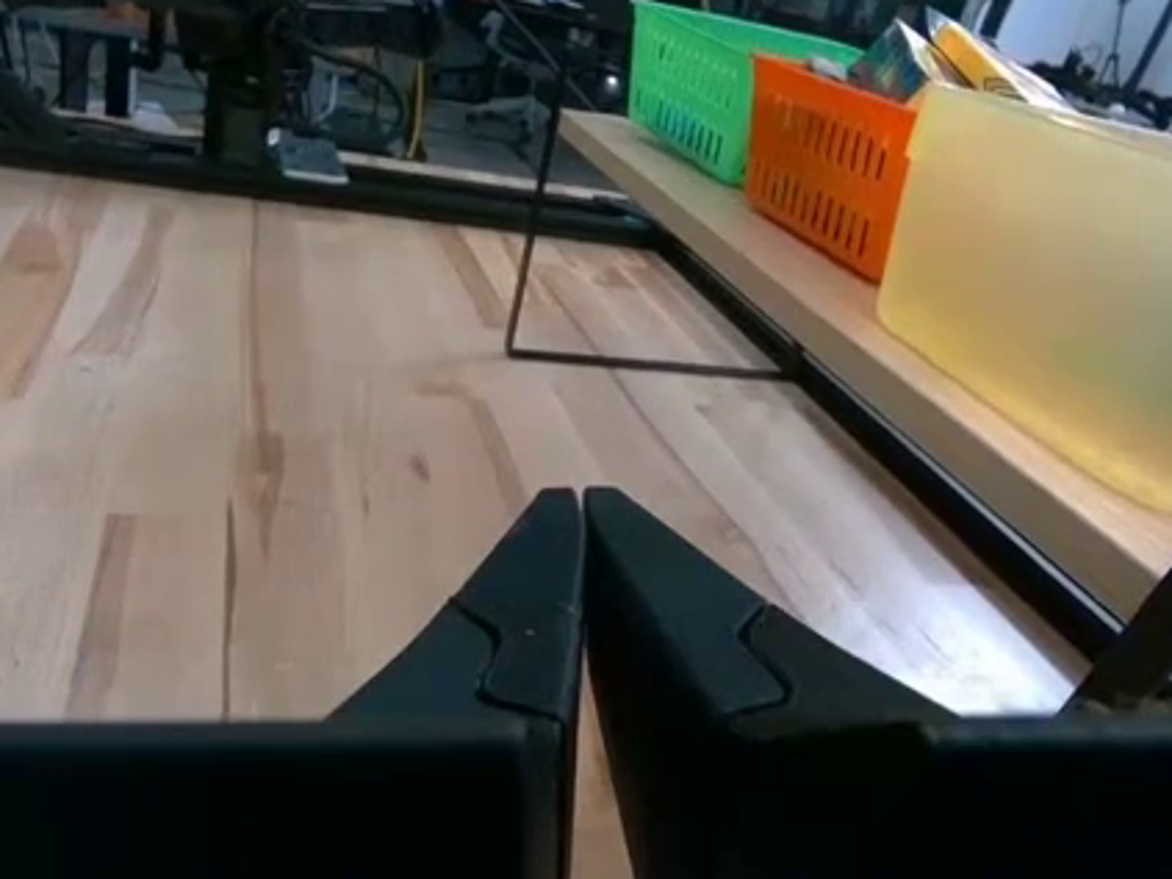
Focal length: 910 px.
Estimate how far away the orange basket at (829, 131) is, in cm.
32.3
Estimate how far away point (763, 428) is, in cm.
53.0
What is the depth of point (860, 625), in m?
0.381
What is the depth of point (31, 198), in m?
0.606
